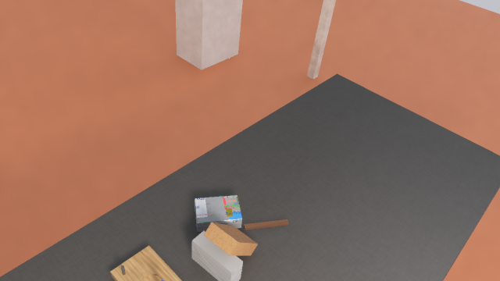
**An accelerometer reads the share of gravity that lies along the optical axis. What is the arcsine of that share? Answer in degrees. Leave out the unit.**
40

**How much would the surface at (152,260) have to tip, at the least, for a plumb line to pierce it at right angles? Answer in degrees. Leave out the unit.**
0

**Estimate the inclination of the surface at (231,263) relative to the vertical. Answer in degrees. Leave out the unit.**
90

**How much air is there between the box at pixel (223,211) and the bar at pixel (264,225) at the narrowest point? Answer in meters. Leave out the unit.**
0.007

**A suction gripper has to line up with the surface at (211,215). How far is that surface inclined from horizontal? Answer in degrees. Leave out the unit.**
0

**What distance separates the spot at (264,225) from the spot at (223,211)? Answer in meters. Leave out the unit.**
0.100

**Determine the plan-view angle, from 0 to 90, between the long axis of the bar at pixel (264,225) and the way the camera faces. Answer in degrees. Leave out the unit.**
73

